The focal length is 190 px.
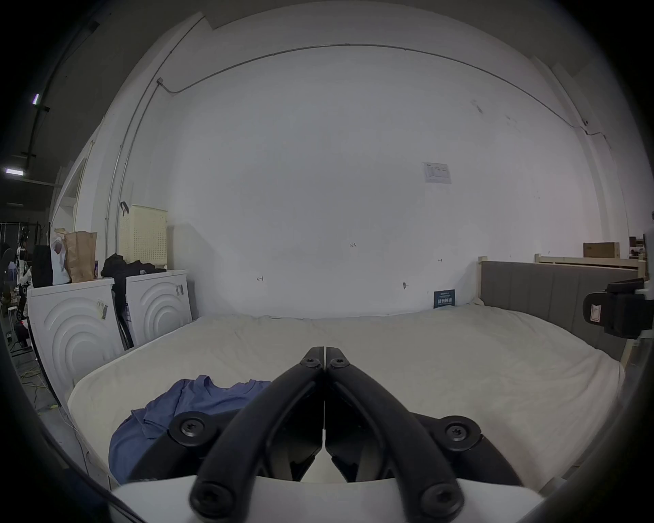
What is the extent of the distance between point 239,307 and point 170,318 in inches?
20.64

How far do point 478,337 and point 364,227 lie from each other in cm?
91.4

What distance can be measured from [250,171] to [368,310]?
130.1 cm

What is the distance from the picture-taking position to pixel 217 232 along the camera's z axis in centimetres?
131.4

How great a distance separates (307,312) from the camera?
4.160 feet

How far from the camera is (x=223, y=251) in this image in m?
1.314

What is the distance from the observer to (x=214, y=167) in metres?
1.297

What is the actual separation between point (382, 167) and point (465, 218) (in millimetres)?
716

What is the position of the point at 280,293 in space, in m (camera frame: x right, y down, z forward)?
(-0.314, 0.212, 1.282)

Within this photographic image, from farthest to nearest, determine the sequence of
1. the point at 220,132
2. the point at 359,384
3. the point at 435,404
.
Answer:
1. the point at 220,132
2. the point at 435,404
3. the point at 359,384

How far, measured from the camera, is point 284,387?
0.220 ft

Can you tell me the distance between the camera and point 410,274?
47.78 inches

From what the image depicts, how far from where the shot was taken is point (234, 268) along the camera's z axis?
1.309 m

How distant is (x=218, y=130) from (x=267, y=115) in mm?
472

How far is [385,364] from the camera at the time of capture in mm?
595

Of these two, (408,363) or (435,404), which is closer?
(435,404)

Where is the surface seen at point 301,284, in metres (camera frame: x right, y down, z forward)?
(-0.171, 0.146, 1.269)

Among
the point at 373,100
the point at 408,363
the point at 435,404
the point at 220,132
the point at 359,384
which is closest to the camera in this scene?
the point at 359,384

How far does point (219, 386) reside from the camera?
1.481ft

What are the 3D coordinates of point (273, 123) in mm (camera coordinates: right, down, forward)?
(-429, -1102, 1243)

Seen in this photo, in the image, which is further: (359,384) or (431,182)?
(431,182)

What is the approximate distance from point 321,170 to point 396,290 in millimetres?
956

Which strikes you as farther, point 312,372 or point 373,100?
point 373,100
